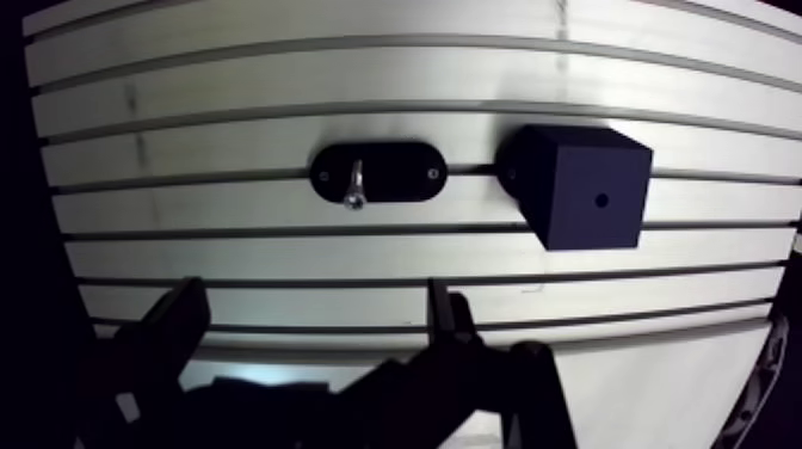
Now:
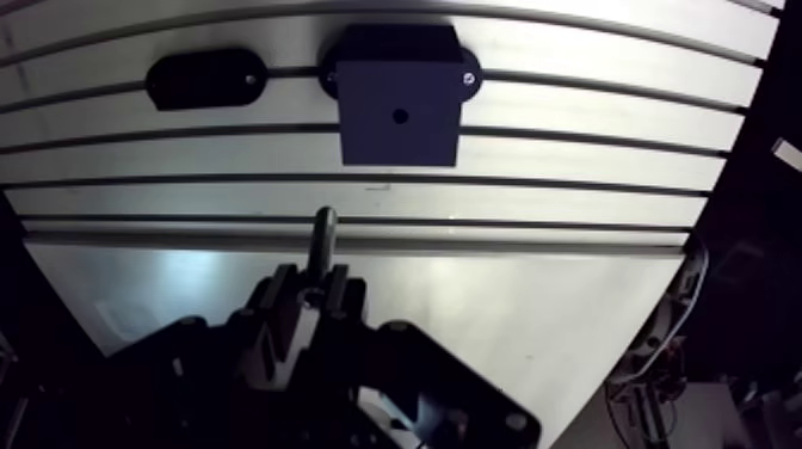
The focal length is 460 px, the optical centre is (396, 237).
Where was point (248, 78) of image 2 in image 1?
[431, 172]
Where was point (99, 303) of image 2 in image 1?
hidden
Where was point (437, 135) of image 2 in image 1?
[630, 218]
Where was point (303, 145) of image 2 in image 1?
[468, 246]
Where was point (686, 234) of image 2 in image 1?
[770, 304]
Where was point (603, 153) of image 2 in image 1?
[711, 237]
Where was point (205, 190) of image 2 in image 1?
[350, 297]
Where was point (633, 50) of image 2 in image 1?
[731, 142]
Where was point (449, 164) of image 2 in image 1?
[634, 245]
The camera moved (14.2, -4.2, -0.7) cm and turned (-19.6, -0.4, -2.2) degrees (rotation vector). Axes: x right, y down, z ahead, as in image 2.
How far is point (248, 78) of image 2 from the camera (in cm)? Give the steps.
Match in image 1: (431, 172)
Lens distortion: too large to triangulate
Depth by eye ≈ 31.5 cm
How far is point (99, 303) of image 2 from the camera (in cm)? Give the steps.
Match in image 1: hidden, so can't triangulate
Depth by eye ≈ 51.8 cm
